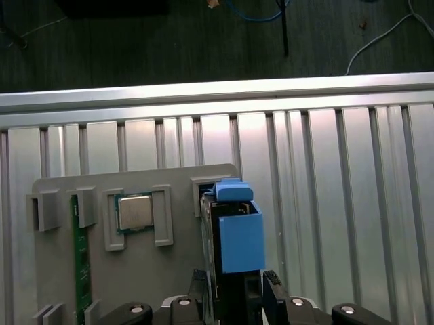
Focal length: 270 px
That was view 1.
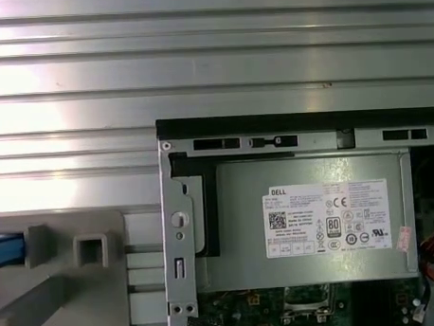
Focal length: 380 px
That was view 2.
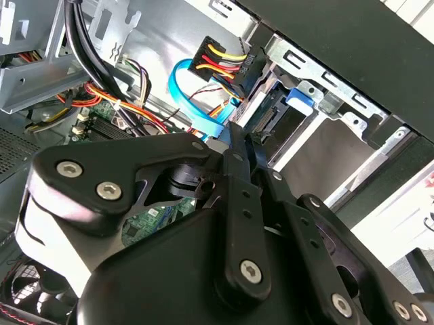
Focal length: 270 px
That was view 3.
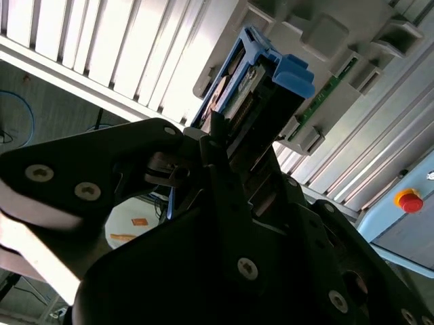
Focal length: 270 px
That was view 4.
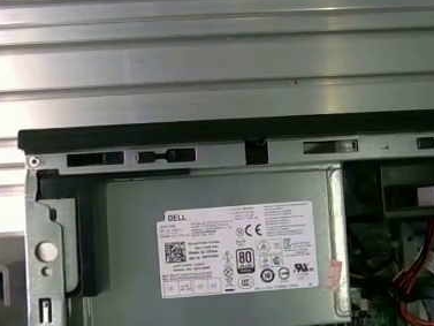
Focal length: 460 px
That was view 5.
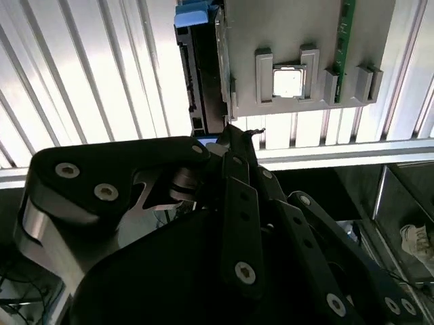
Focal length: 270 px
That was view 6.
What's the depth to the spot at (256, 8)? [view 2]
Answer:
Somewhere near 40.3 cm.
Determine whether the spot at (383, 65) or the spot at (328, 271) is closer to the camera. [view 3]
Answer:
The spot at (328, 271) is closer.
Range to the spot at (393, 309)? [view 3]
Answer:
Approximately 7.6 cm.
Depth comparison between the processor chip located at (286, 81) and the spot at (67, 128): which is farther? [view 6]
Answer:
the spot at (67, 128)
